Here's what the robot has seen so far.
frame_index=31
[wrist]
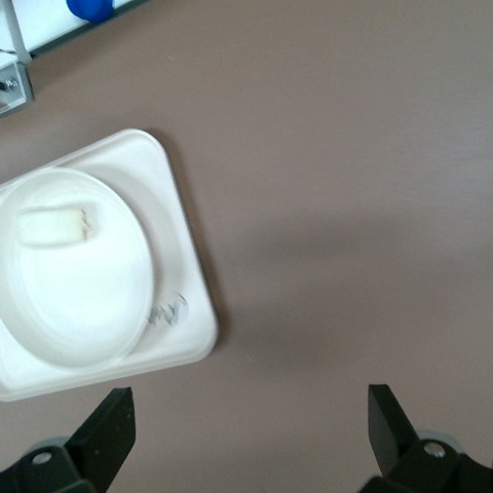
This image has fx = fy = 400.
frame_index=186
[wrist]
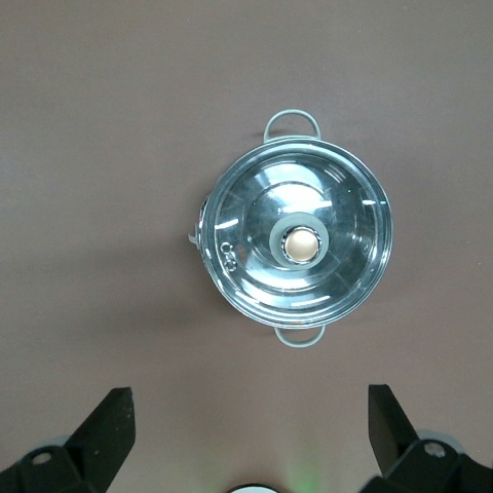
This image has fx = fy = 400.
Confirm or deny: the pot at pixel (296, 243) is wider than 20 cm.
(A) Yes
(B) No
A

